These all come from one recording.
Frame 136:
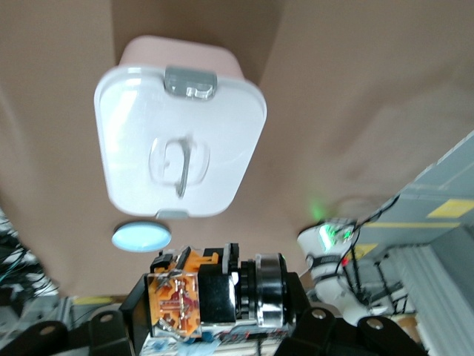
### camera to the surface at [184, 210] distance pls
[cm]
Looks like 59.6 centimeters.

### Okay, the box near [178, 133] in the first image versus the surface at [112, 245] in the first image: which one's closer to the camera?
Pretty sure it's the box near [178, 133] in the first image.

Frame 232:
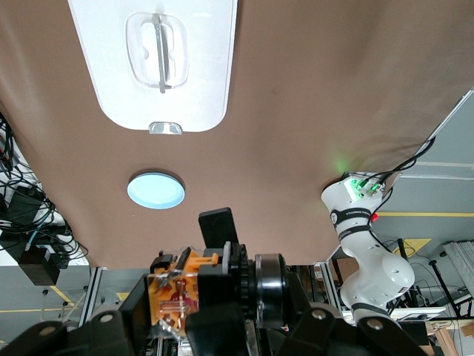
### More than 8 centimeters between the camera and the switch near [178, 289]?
Yes.

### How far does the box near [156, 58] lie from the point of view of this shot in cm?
47.4 centimeters from the camera.

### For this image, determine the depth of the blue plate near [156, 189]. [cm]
The blue plate near [156, 189] sits about 95.9 centimeters away.

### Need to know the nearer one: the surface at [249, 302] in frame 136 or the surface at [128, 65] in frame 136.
That would be the surface at [249, 302] in frame 136.

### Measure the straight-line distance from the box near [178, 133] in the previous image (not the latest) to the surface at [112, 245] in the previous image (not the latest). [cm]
74.0 centimeters or so.

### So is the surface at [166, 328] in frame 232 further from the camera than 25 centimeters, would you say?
No.

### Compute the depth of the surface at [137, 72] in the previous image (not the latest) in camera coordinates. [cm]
Looks like 34.6 centimeters.

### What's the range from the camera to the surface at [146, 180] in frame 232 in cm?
The surface at [146, 180] in frame 232 sits about 92.2 centimeters away.

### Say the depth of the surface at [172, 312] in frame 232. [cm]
Maybe 13.2 centimeters.

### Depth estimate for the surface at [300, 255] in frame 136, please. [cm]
I'd estimate 134.5 centimeters.

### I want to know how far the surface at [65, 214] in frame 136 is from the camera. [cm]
Around 81.4 centimeters.

